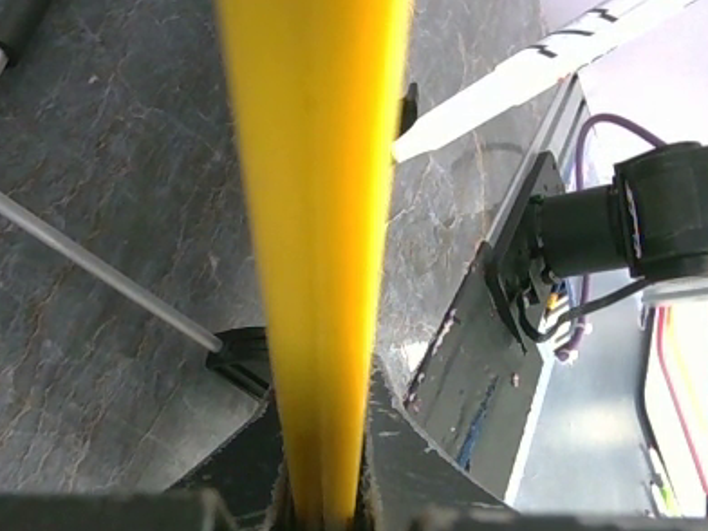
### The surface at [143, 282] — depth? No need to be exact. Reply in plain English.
It's 23 centimetres away.

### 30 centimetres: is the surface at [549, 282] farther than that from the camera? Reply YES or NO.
YES

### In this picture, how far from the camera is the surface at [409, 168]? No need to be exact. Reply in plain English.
It's roughly 40 centimetres from the lens.

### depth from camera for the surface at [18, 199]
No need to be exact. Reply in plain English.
Somewhere near 20 centimetres.

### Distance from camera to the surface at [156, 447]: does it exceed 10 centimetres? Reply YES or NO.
YES

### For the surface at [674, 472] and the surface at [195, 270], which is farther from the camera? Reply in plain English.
Looks like the surface at [674, 472].

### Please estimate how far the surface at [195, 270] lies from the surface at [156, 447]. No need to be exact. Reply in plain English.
My estimate is 6 centimetres.

